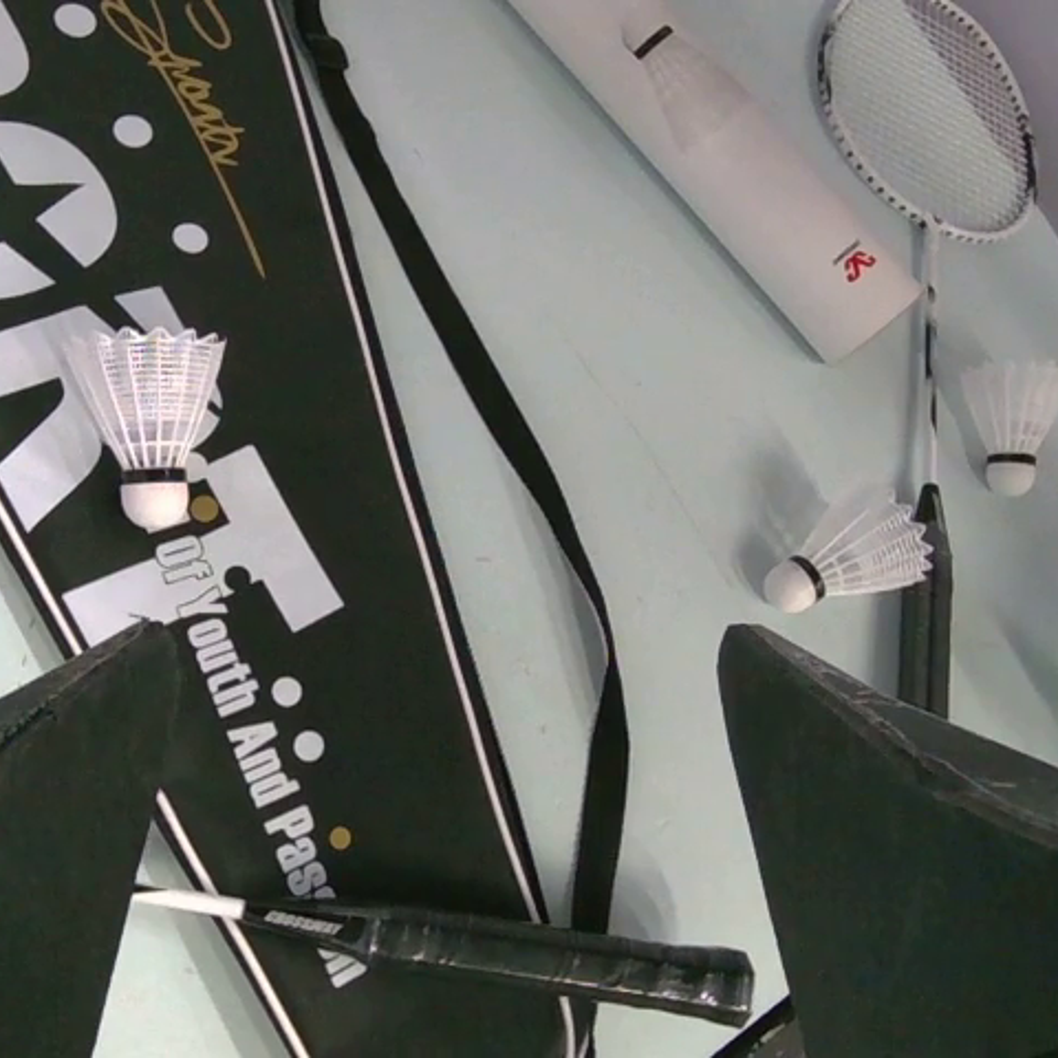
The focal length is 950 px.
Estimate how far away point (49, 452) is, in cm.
39.0
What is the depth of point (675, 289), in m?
0.553
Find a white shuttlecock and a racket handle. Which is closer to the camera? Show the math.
White shuttlecock: pixel (1015, 391), depth ≈ 57.5 cm
Racket handle: pixel (691, 981), depth ≈ 38.0 cm
Comparison: 38.0 < 57.5
Closer: racket handle
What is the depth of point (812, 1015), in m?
0.111
